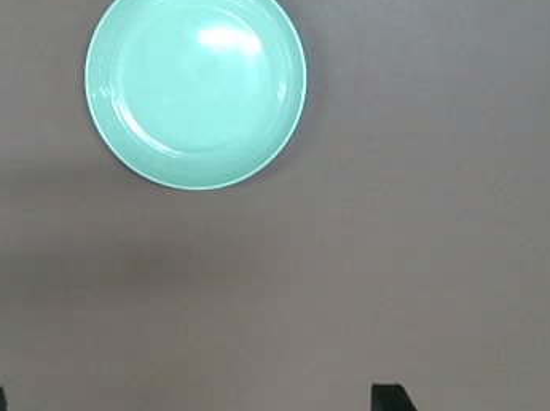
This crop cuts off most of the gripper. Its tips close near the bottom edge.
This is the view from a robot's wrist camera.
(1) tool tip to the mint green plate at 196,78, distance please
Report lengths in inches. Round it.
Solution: 17 inches
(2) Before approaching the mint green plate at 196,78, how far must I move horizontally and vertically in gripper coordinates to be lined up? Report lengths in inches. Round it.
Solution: 1 inch to the left and 4 inches up
